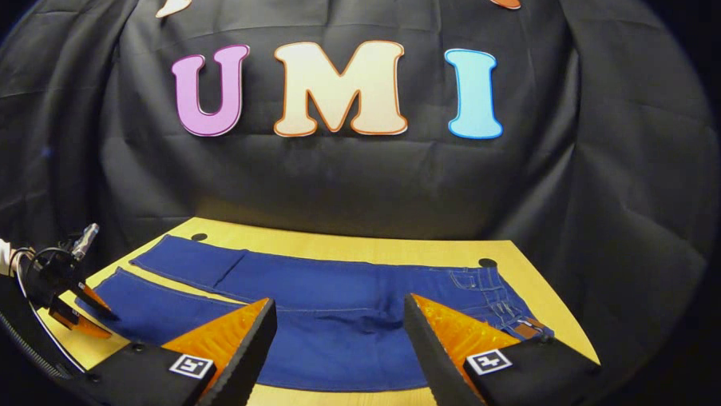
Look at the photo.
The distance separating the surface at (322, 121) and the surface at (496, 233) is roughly 65.5 centimeters.
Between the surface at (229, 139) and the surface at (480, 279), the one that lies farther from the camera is the surface at (229, 139).
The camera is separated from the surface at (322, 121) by 62.6 centimeters.
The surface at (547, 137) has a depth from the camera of 62.7 centimeters.
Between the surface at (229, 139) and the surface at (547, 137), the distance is 97.4 centimeters.
